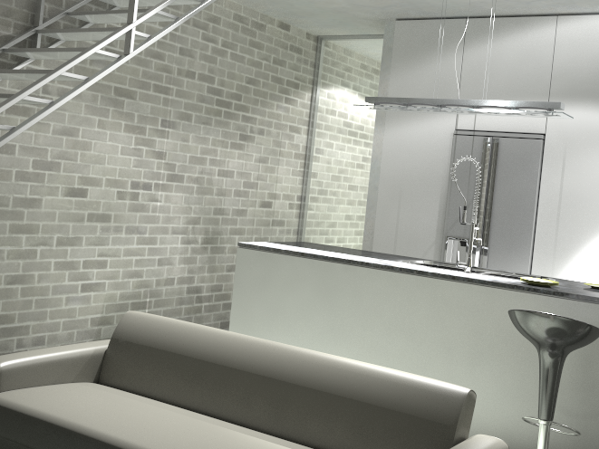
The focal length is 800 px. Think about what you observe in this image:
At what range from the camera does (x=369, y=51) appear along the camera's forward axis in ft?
26.2

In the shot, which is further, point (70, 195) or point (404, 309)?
point (70, 195)

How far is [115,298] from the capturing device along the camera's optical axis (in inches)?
246

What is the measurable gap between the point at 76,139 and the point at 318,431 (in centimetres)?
331

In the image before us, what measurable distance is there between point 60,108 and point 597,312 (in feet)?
12.2

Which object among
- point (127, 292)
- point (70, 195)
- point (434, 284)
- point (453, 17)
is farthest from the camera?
point (453, 17)

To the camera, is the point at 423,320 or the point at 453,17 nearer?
the point at 423,320

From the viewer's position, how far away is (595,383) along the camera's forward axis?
4380 mm

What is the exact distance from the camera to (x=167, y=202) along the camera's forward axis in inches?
261

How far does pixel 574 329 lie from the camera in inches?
152

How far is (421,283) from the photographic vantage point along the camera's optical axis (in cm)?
492

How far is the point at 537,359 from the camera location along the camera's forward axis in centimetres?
455

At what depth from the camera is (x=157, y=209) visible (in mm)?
6534

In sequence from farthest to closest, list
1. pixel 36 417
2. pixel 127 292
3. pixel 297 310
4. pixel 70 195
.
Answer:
pixel 127 292 > pixel 70 195 > pixel 297 310 > pixel 36 417

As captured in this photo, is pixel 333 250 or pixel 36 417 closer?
pixel 36 417

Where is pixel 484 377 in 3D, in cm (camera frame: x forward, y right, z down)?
(471, 107, 89)

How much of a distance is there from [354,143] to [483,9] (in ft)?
6.76

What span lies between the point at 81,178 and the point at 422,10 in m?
3.15

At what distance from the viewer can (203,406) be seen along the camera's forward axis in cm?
357

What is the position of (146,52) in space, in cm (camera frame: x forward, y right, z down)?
(621, -120, -135)

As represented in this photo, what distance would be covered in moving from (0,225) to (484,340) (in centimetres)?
316

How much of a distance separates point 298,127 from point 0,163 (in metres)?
3.61

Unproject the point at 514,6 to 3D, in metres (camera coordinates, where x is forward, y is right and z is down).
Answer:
(6.29, 1.70, -1.72)
